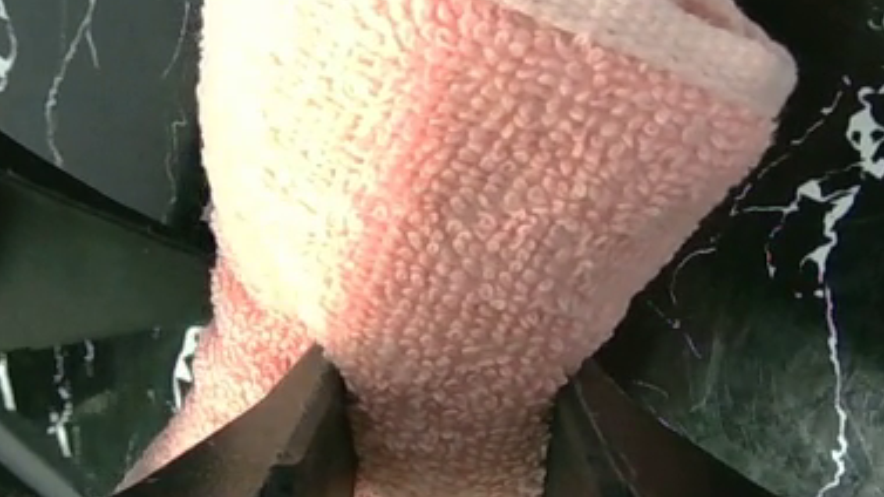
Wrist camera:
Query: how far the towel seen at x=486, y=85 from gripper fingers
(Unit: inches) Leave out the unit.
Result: 2.3
